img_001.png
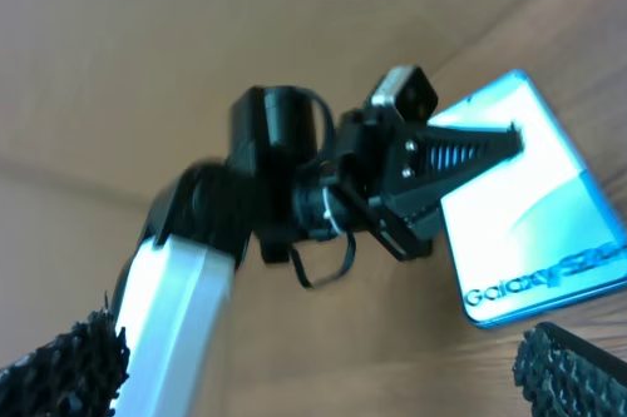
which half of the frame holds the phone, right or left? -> right
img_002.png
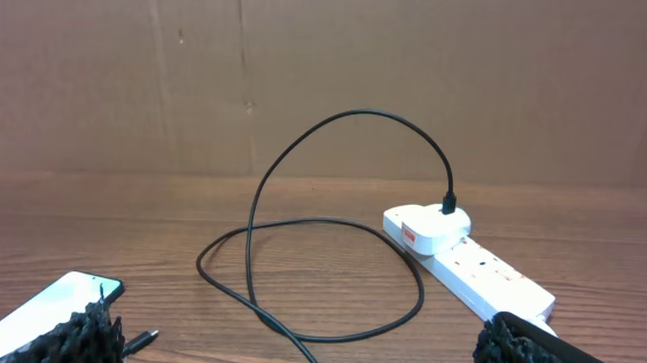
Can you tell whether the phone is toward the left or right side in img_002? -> left
